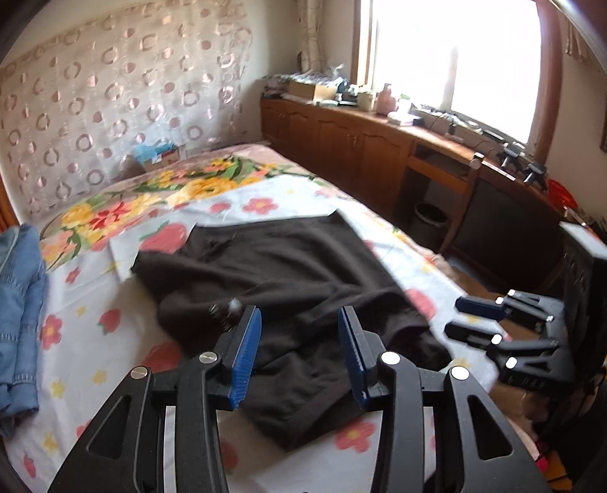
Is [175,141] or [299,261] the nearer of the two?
[299,261]

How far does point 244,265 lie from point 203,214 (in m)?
0.143

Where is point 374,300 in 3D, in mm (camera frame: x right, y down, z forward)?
(66, 50, 213)

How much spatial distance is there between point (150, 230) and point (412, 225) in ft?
4.752

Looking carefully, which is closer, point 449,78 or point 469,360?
point 469,360

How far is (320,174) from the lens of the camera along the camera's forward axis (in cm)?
172.3

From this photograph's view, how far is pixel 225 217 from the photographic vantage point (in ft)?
1.129

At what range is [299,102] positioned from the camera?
5.042 ft

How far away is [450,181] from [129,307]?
126.9 centimetres

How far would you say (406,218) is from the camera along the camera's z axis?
1506 mm

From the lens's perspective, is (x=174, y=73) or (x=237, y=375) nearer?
(x=237, y=375)

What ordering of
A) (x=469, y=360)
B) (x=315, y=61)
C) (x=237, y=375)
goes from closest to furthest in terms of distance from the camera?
(x=237, y=375) → (x=469, y=360) → (x=315, y=61)

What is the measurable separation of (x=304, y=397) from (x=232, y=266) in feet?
0.528

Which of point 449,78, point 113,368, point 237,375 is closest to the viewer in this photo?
point 237,375

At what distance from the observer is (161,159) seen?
1.415 meters

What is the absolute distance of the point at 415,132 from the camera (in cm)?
109.5

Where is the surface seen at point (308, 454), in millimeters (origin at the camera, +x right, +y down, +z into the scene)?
(5, 156, 129)

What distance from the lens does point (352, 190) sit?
5.138 feet

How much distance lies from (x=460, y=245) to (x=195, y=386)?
973mm

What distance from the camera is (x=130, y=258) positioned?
0.269m

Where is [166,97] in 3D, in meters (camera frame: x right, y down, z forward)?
(-1.026, -1.152, 1.337)

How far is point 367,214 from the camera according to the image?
0.380 meters

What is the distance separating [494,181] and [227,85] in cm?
192.9
